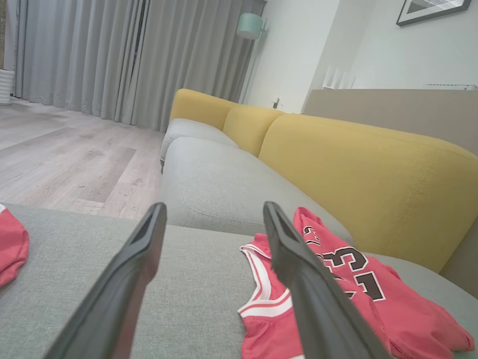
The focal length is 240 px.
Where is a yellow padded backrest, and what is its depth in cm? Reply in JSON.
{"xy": [398, 182], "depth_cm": 69.2}
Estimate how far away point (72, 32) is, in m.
2.975
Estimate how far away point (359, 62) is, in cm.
170.5
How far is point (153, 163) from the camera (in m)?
2.002
